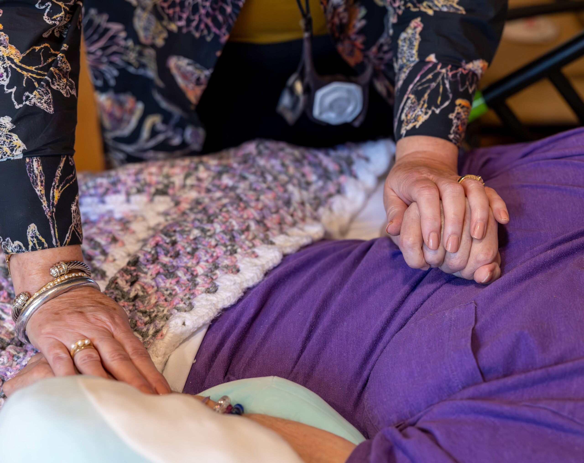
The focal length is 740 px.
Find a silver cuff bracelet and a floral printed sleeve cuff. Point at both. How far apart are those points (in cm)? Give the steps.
Silver cuff bracelet: at (47, 298), depth: about 60.3 cm
Floral printed sleeve cuff: at (436, 98), depth: about 72.4 cm
Gap in the image plane: about 38.5 cm
Depth gap = 72.4 - 60.3 = 12.1 cm
Distance = sqrt(gap in the image plane^2 + depth gap^2) = sqrt(38.5^2 + 12.1^2) = 40.4 cm
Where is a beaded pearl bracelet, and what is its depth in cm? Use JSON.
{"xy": [28, 298], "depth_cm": 60.8}
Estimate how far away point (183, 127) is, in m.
0.95
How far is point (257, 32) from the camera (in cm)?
85.1
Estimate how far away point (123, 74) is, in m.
0.92
